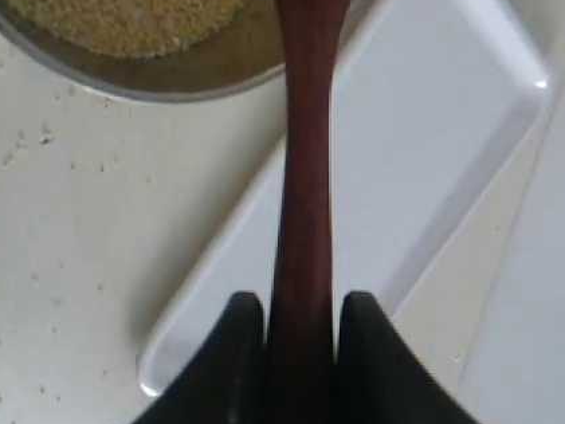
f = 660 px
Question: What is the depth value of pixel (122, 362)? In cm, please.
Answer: About 32.4 cm.

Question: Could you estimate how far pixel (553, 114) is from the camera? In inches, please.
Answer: Around 18.4 in.

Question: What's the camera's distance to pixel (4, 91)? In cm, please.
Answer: That's 21.4 cm.

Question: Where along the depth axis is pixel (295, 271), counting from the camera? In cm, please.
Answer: Maybe 10.5 cm.

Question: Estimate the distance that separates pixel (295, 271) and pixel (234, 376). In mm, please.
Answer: I'd say 22 mm.

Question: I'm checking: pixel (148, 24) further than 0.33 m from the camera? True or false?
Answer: false

